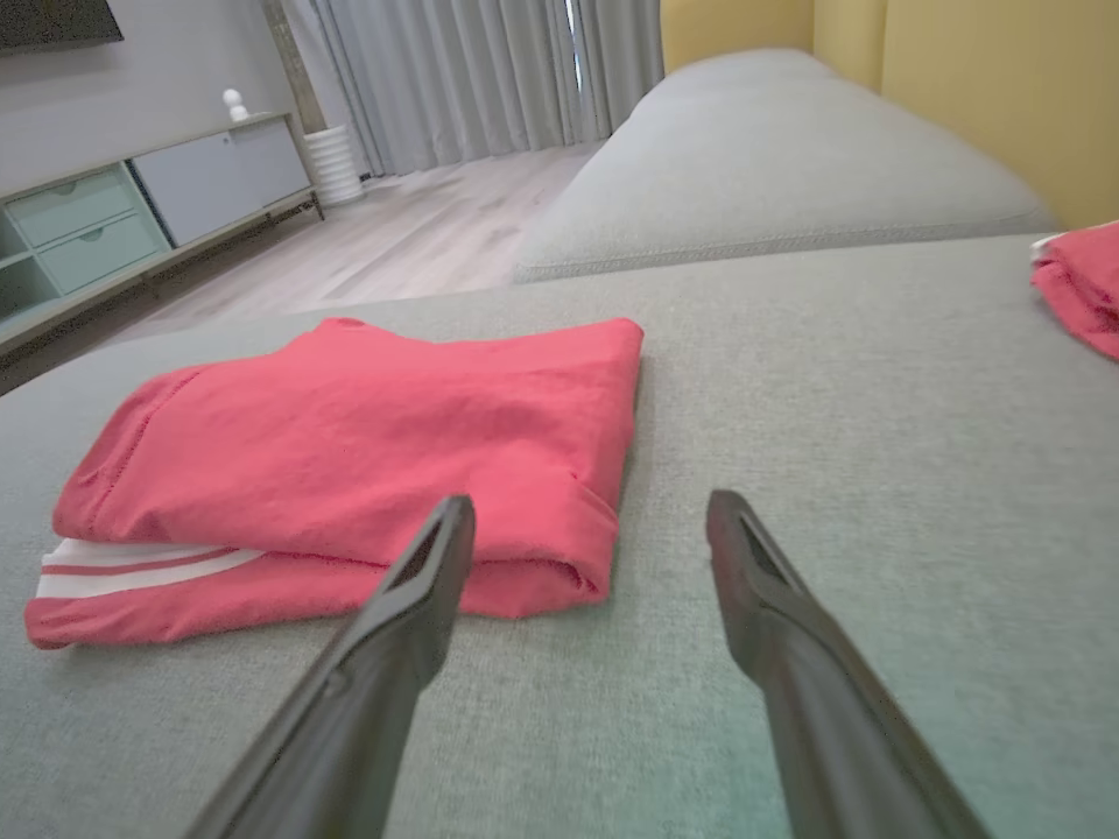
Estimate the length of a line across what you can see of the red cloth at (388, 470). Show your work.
True size ≈ 21.0 cm
Endpoints: (61, 493), (624, 454)
Size in pixels = √((624 − 61)² + (493 − 454)²) = 564 px
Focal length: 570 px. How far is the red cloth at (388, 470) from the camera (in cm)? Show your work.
Depth = focal length × true size ÷ size in pixels = 570 × 21.0 ÷ 564 = 21.2 cm
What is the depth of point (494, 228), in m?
2.116
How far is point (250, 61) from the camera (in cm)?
278.5
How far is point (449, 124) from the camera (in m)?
3.483
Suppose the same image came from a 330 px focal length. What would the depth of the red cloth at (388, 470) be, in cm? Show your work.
Depth = focal length × true size ÷ size in pixels = 330 × 21.0 ÷ 564 = 12.3 cm
